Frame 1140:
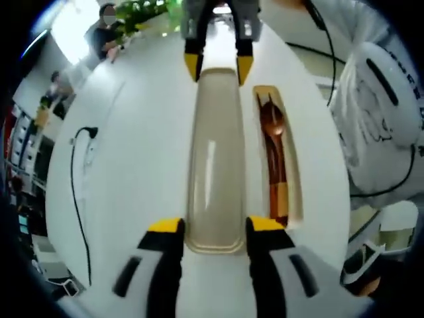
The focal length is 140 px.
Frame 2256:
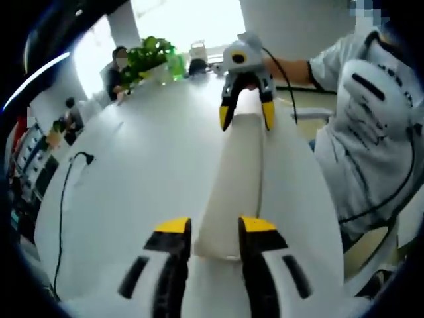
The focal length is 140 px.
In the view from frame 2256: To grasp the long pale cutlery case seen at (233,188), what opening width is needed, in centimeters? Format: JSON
{"value_cm": 6.1}

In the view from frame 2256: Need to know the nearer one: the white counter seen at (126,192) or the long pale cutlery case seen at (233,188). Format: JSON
{"value": "long pale cutlery case"}

